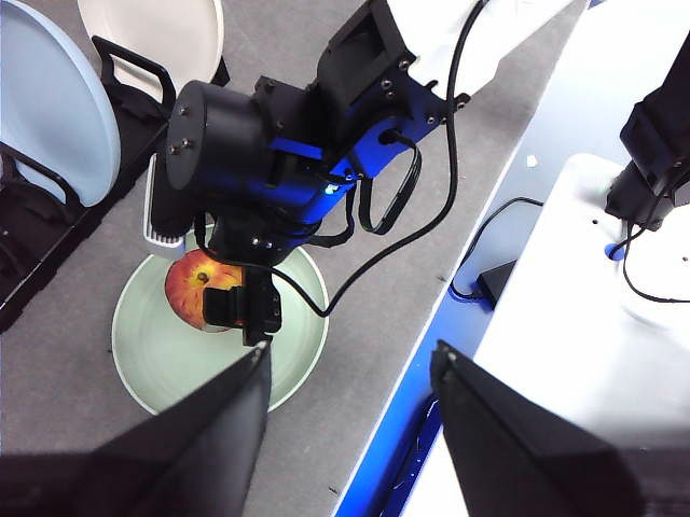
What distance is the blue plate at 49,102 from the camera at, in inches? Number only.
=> 19.1
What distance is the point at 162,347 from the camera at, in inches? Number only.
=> 18.6
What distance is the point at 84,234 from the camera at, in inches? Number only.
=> 20.5
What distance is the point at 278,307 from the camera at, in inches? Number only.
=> 14.6
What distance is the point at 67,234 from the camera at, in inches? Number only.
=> 19.9
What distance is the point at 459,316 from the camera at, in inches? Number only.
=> 50.4
